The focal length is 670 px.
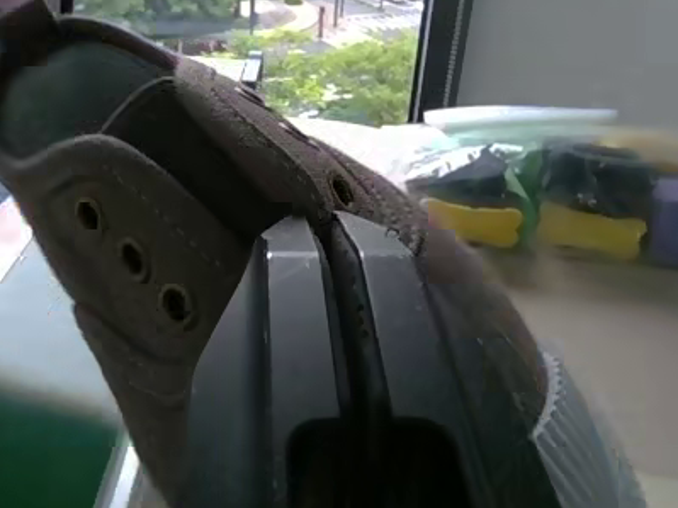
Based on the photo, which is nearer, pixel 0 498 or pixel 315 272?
pixel 315 272

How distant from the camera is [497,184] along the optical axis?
43.7cm

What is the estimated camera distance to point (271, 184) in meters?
0.109

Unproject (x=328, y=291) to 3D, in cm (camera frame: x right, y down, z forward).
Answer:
(-0.1, 0.4, 7.7)

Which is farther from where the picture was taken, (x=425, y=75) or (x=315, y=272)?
(x=425, y=75)

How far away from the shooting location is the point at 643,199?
1.423 feet

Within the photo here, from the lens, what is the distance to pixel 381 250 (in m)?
0.087

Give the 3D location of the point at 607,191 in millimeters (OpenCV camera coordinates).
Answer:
(168, -40, 436)

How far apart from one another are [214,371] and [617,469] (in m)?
0.047

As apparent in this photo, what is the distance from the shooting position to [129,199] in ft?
0.357

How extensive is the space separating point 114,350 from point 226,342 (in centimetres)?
6.1

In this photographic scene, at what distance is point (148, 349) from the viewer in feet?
0.391

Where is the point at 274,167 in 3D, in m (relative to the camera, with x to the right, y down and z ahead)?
(-0.011, -0.014, 0.109)

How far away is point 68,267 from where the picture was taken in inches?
4.69

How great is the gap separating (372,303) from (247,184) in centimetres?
4.4

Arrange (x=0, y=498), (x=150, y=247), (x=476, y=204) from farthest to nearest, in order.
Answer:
(x=476, y=204) → (x=0, y=498) → (x=150, y=247)

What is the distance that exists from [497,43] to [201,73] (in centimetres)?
64.5

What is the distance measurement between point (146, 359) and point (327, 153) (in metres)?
0.050

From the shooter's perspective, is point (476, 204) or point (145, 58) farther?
point (476, 204)

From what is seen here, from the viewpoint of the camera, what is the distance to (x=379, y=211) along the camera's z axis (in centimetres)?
10.9

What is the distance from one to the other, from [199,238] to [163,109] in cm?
2.3

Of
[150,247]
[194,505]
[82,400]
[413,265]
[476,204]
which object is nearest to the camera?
[194,505]

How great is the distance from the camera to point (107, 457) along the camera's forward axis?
21.9 cm
